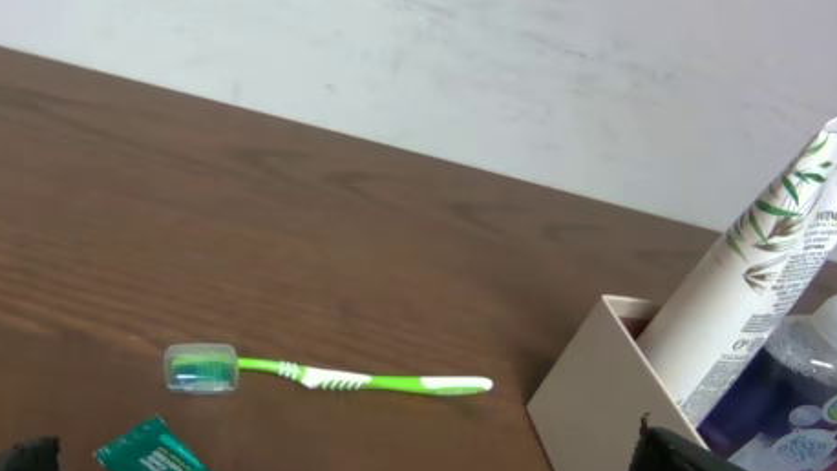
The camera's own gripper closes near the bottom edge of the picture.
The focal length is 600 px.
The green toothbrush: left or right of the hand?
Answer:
Should be left.
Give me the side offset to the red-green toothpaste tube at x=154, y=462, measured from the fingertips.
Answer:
0.078 m left.
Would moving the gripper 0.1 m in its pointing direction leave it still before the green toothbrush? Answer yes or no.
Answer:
Yes.
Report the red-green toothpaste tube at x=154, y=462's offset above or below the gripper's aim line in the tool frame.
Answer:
Move the gripper 0.121 m down.
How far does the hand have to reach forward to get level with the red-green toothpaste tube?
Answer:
Something like 0.118 m.
